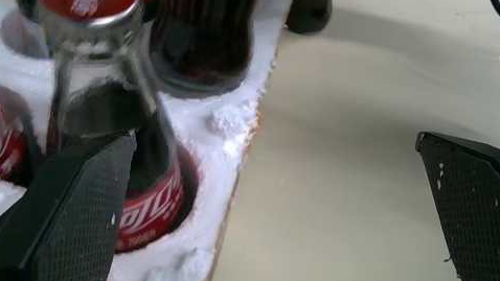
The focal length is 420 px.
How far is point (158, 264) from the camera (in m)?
0.150
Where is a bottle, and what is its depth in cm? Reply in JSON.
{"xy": [106, 95], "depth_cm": 12.9}
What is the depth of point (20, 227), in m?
0.061
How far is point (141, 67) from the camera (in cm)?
13.6
